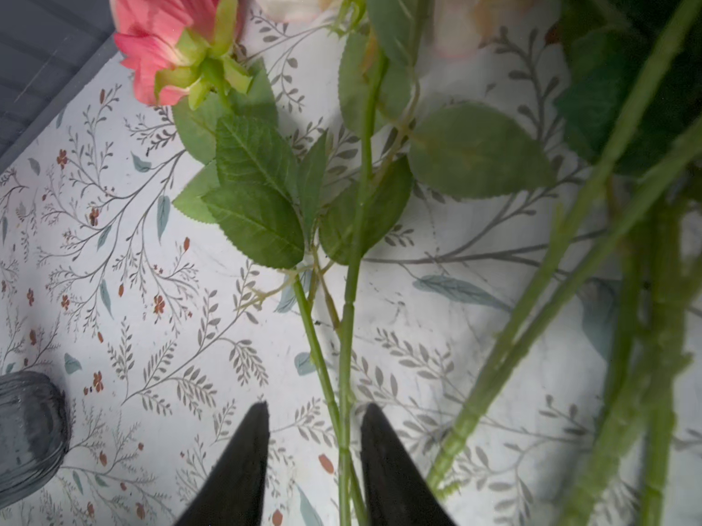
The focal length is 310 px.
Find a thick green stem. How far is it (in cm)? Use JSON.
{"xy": [356, 249], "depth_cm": 12.7}
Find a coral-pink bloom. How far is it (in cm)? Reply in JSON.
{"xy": [154, 9], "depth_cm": 14.4}
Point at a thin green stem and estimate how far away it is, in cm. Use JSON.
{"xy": [671, 39], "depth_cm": 6.6}
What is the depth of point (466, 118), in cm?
12.2
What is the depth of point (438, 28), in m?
0.128
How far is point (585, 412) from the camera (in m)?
0.108
